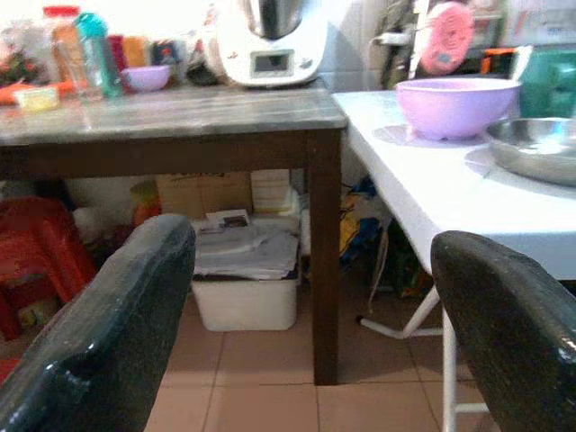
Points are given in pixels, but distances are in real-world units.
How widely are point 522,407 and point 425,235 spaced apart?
21.8 cm

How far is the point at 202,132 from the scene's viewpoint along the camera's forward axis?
2.050 ft

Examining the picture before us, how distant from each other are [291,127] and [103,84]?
0.630 meters

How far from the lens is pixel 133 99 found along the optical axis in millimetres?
948

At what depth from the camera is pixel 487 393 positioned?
0.078 metres

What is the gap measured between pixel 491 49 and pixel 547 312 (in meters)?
0.956

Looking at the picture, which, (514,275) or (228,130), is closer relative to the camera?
(514,275)

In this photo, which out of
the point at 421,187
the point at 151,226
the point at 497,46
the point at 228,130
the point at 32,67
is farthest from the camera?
the point at 32,67

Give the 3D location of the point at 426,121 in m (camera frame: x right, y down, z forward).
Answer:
(0.163, -0.113, 0.444)

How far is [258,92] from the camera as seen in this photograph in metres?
0.942

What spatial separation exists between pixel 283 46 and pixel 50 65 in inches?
30.17

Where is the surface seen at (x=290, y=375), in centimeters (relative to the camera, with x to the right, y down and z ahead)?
(-0.3, 43.9, 99.6)

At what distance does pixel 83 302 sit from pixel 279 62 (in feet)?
3.213

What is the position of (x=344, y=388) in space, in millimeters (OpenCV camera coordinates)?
(137, 452, 951)

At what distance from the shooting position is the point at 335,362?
0.931 m

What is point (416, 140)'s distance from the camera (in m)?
0.461

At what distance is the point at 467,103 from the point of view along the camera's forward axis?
0.405m

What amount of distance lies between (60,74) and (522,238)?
1366 millimetres

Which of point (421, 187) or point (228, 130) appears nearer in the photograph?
point (421, 187)

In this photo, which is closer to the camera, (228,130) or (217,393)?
(228,130)

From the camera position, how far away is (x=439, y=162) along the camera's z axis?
379 mm

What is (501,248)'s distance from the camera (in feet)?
0.269

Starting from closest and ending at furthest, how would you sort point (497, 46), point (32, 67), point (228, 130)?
1. point (228, 130)
2. point (497, 46)
3. point (32, 67)
